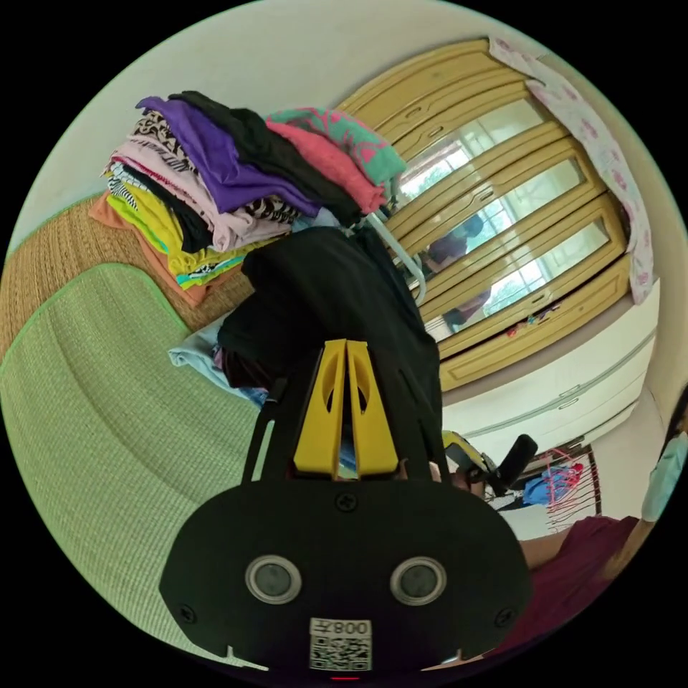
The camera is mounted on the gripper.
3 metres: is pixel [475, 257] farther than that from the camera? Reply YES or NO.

NO

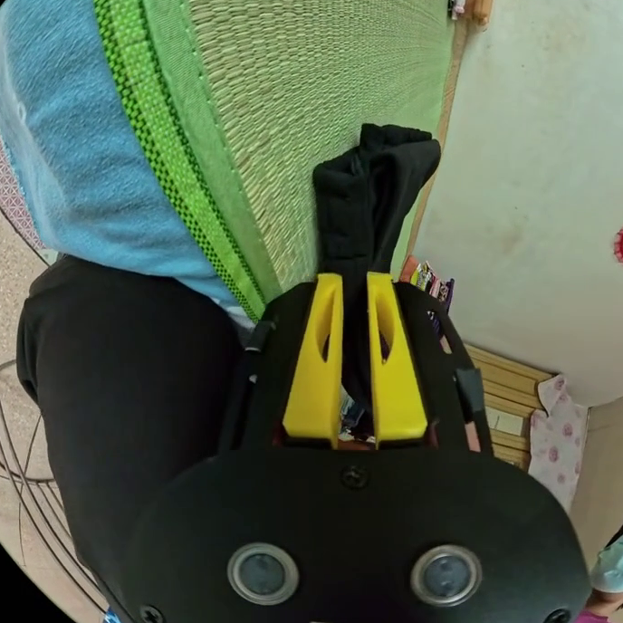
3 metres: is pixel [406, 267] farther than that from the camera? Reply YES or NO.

NO

